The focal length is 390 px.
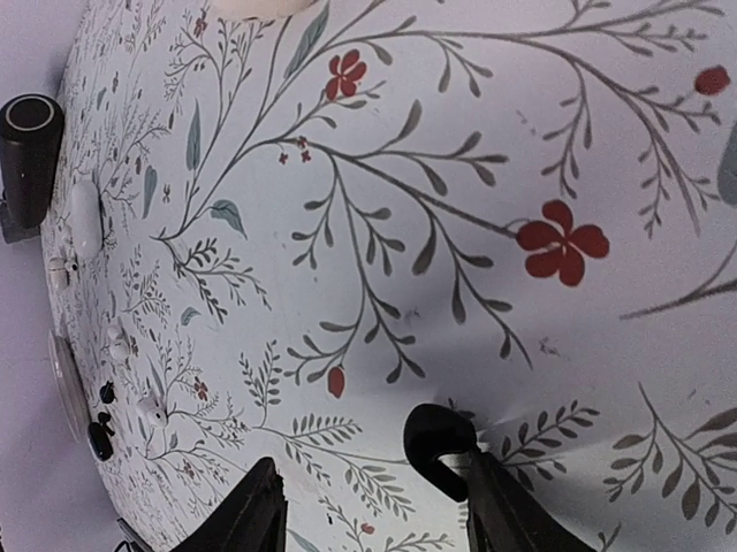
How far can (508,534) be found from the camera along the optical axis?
6.4 centimetres

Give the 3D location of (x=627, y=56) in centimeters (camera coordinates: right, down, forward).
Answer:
(5.3, -4.5, 6.0)

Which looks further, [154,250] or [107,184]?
[107,184]

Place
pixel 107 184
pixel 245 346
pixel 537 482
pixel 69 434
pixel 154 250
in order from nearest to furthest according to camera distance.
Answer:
pixel 537 482 < pixel 245 346 < pixel 154 250 < pixel 107 184 < pixel 69 434

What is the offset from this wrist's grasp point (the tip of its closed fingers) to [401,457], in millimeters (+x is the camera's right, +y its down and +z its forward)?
(8, 3, 16)

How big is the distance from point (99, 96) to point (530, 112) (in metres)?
0.349

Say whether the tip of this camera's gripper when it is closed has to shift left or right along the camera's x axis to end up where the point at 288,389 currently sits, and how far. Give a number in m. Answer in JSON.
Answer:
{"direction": "left", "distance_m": 0.031}

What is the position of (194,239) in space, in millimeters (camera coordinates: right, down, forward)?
(-80, -16, 167)

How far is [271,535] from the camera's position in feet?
0.264

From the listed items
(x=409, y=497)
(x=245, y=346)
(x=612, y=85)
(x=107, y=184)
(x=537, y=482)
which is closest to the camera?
(x=612, y=85)

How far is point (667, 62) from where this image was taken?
0.055 meters

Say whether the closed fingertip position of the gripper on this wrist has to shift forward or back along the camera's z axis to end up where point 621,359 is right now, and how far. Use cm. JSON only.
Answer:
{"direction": "back", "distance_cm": 2.3}

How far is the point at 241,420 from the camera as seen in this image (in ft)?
0.535

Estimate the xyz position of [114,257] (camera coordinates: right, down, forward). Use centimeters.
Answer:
(-19.1, -1.3, 25.2)

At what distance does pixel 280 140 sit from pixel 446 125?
0.060m

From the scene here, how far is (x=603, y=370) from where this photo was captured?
7.3cm

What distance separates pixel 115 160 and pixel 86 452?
727mm

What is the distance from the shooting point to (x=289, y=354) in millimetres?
134

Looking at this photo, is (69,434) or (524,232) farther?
(69,434)

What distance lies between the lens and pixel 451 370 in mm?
96

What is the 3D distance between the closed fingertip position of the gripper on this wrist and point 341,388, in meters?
0.033

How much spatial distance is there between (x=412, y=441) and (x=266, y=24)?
14.8 cm

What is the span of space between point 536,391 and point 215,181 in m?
0.138

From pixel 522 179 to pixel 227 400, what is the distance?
0.155 metres

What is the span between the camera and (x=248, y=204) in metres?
0.138

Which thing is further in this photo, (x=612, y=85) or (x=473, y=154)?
(x=473, y=154)

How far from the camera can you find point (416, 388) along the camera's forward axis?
10.3 cm
